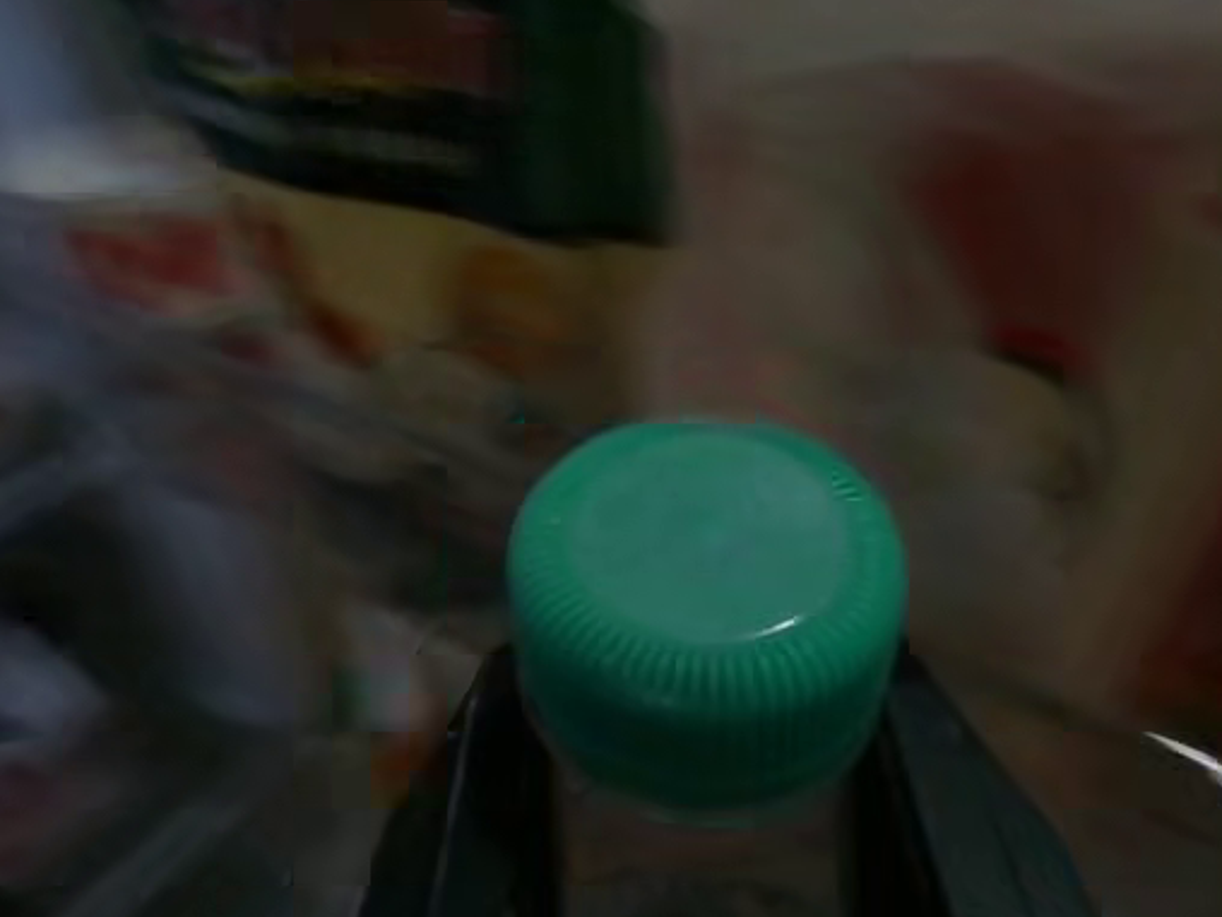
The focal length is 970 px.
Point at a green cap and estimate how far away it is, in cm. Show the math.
Pixel: (710, 571)
Endpoints: (513, 618), (903, 618)
Apparent span = 903 − 513 = 390 px
Real span ≈ 2.9 cm
Distance from the camera = focal length × real span / apparent span = 970 × 2.9 / 390 = 7.2 cm
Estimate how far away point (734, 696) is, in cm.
6.6
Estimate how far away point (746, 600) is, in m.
0.070
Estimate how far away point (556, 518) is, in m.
0.074
